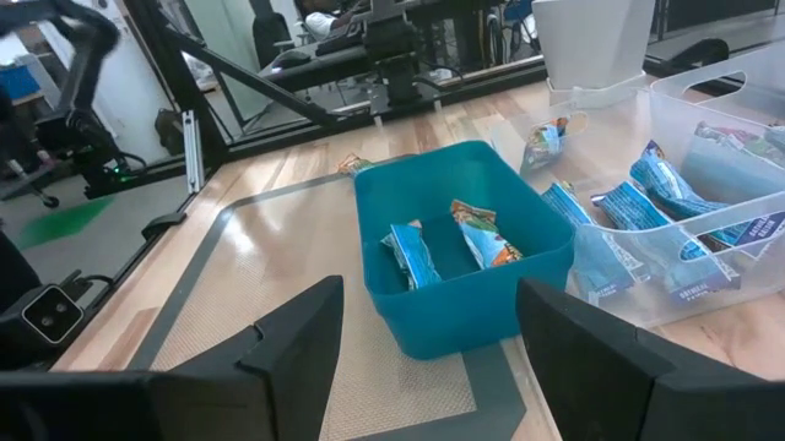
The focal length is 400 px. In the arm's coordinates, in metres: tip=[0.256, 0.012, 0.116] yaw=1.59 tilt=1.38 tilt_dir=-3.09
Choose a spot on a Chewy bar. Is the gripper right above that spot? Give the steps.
Chewy bar: at (691, 281)
Going straight down, the gripper lands: below the image
Error right in the image ≈ 0.139 m
Error up in the image ≈ 0.089 m
Image right, in the arm's axes = (cos(yaw), sin(yaw)) = (cos(1.59), sin(1.59)) = (-0.019, 1.000)
Image up, in the arm's axes = (-sin(yaw), cos(yaw)) = (-1.000, -0.019)
Move = error right * image right + error up * image up = 0.139 * (-0.019, 1.000) + 0.089 * (-1.000, -0.019) = (-0.092, 0.137) m
New position = tip + move = (0.256, 0.012) + (-0.092, 0.137) = (0.164, 0.149) m
Distance to move = sqrt((-0.092)^2 + 0.137^2) = 0.165 m
Lined up (within 0.02 m)? 0.165 >= 0.02, so no
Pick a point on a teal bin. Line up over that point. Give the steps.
Teal bin: at (448, 317)
Going straight down, the gripper lands: below the image
Error right in the image ≈ 0.001 m
Error up in the image ≈ 0.089 m
Image right, in the arm's axes = (cos(yaw), sin(yaw)) = (cos(1.59), sin(1.59)) = (-0.019, 1.000)
Image up, in the arm's axes = (-sin(yaw), cos(yaw)) = (-1.000, -0.019)
Move = error right * image right + error up * image up = 0.001 * (-0.019, 1.000) + 0.089 * (-1.000, -0.019) = (-0.089, -0.001) m
New position = tip + move = (0.256, 0.012) + (-0.089, -0.001) = (0.167, 0.011) m
Distance to move = sqrt((-0.089)^2 + (-0.001)^2) = 0.089 m
Lined up before moving (within 0.02 m)? 0.089 >= 0.02, so no
